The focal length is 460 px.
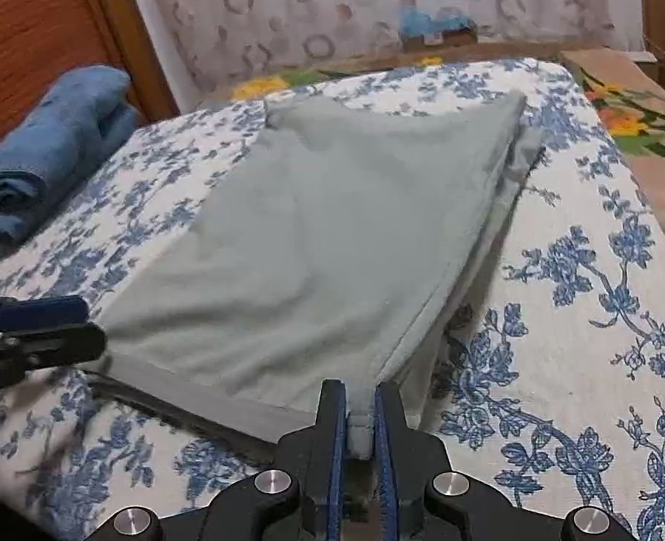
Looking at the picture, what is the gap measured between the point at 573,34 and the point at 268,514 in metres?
2.257

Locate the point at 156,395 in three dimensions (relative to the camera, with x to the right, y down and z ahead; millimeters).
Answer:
(-78, 55, 186)

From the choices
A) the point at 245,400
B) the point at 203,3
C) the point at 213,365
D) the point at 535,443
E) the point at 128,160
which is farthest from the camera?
the point at 203,3

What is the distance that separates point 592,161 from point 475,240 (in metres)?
0.120

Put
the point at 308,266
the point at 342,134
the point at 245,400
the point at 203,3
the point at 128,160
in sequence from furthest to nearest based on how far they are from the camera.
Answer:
the point at 203,3, the point at 128,160, the point at 342,134, the point at 308,266, the point at 245,400

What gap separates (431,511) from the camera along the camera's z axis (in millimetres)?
74

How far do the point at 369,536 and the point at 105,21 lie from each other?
1.601m

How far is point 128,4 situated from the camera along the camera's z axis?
73.35 inches

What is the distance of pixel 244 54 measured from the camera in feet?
7.064

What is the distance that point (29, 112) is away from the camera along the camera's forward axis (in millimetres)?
974

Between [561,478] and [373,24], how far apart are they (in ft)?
7.195

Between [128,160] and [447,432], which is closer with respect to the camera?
[447,432]

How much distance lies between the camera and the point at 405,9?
185.3cm

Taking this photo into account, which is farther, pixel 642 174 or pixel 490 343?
pixel 642 174

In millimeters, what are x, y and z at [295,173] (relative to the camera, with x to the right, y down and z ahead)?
(-25, -65, 304)

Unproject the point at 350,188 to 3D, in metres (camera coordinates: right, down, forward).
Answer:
(0.011, -0.050, 0.275)

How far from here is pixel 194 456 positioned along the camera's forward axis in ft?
0.570

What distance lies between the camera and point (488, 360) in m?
0.171

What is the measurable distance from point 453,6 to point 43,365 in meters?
2.151

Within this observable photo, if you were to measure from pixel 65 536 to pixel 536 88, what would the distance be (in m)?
0.455

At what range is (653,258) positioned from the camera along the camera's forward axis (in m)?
0.179

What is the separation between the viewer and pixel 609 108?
2.751 feet

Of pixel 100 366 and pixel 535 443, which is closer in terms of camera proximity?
pixel 535 443
